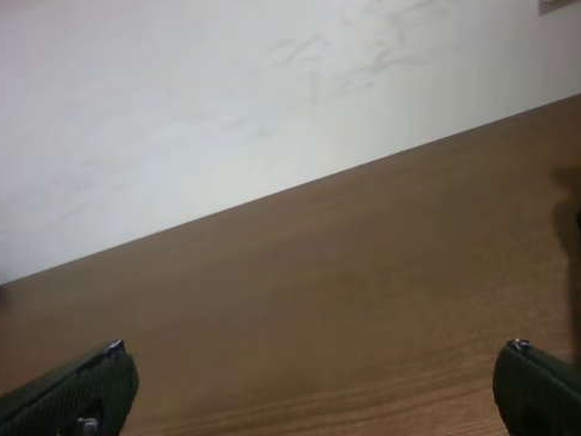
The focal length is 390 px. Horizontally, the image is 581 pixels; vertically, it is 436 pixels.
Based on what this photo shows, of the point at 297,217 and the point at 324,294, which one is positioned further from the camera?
the point at 297,217

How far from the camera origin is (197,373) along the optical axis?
13.99 inches

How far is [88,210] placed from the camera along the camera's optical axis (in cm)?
67.1

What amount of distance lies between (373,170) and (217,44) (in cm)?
28.4

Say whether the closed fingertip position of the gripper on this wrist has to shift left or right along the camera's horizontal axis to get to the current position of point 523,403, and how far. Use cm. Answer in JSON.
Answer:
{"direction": "right", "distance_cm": 4.5}

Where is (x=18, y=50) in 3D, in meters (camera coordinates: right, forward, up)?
(-0.376, 0.561, 0.233)

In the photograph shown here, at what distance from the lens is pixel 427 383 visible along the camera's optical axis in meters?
0.26

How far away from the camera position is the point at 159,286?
20.47 inches

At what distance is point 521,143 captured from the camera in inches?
19.49

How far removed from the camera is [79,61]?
564 millimetres

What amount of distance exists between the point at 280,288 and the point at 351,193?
195 millimetres

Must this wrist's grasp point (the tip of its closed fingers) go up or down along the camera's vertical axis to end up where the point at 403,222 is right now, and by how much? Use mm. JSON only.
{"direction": "up", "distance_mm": 30}

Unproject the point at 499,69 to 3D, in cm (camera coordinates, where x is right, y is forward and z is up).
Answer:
(30.2, 54.5, 21.4)

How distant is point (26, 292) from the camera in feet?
2.18

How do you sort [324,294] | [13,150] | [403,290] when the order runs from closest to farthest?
[403,290]
[324,294]
[13,150]

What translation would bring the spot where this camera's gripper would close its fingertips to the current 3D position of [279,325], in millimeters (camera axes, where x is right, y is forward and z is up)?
(-15, 276, -66)

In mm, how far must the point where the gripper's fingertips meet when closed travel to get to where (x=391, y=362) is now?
219

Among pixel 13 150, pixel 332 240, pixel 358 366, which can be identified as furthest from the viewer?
pixel 13 150

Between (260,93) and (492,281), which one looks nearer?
(492,281)

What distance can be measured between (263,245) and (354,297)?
7.01 inches

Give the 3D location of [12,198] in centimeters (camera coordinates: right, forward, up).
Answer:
(-45.3, 66.4, 3.3)

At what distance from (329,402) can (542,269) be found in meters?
0.20

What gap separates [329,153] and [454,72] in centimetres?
21.5

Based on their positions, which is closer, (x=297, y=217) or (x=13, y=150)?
(x=297, y=217)

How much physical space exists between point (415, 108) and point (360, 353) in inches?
15.88

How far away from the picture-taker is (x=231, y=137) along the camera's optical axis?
0.61 metres

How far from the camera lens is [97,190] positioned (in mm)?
654
